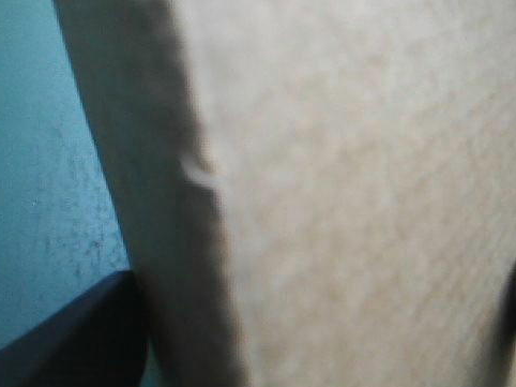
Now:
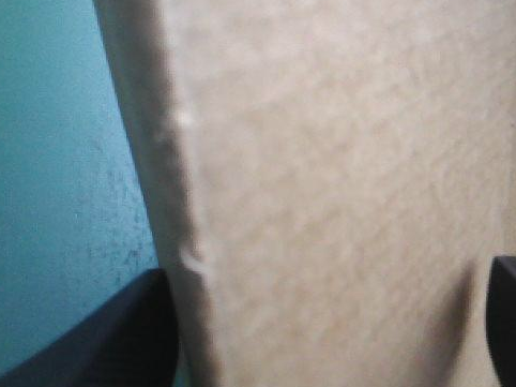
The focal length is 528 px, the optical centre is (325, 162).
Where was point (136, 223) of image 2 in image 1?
[98, 213]
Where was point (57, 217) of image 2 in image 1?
[12, 205]
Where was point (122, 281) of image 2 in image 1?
[83, 274]
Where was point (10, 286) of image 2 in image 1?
out of view
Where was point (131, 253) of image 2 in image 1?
[92, 244]
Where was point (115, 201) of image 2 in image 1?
[76, 190]
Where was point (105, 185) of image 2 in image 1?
[65, 174]
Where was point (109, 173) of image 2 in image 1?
[70, 161]
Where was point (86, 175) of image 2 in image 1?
[45, 162]
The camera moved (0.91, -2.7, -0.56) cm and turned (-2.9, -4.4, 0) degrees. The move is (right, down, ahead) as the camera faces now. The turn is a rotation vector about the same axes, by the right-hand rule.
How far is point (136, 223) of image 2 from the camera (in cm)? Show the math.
Same point in image 1: (98, 213)
Lens distortion: small
With the camera's turn undone = (98, 213) rotated by (2.9, 4.4, 0) degrees = (145, 185)
Disparity in y = 185 − 223 = -38 px
Pixels from centre = 185 − 162 = 23 px
Depth = (focal length × move down − pixels from centre × move ahead) ÷ disparity = (528 × (-2.7) − 23 × (-0.56)) ÷ (-38) = (-1425.6 − (-12.88)) ÷ (-38) = -1412.72 ÷ (-38) = 37.2 cm
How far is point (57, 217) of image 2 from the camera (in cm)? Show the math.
Same point in image 1: (12, 205)
Lens distortion: small
With the camera's turn undone = (12, 205) rotated by (2.9, 4.4, 0) degrees = (65, 177)
Disparity in y = 177 − 217 = -40 px
Pixels from centre = 177 − 162 = 15 px
Depth = (focal length × move down − pixels from centre × move ahead) ÷ disparity = (528 × (-2.7) − 15 × (-0.56)) ÷ (-40) = (-1425.6 − (-8.4)) ÷ (-40) = -1417.2 ÷ (-40) = 35.4 cm
